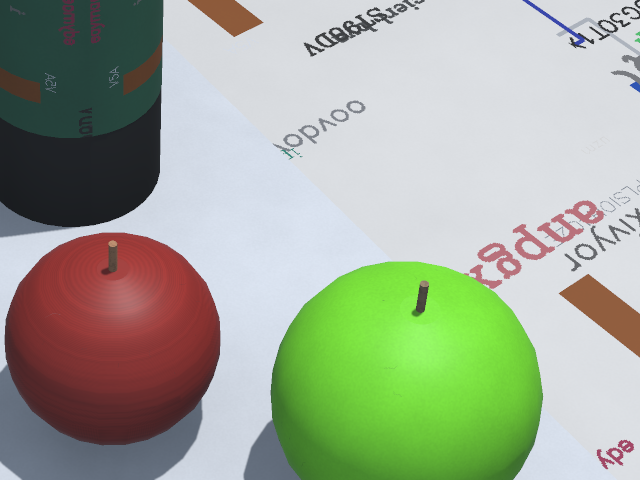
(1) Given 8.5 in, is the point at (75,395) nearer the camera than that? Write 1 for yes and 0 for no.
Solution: 0
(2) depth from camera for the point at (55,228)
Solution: 24.3 in
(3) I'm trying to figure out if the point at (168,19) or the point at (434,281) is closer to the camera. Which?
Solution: the point at (434,281)
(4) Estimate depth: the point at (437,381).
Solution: 19.4 in
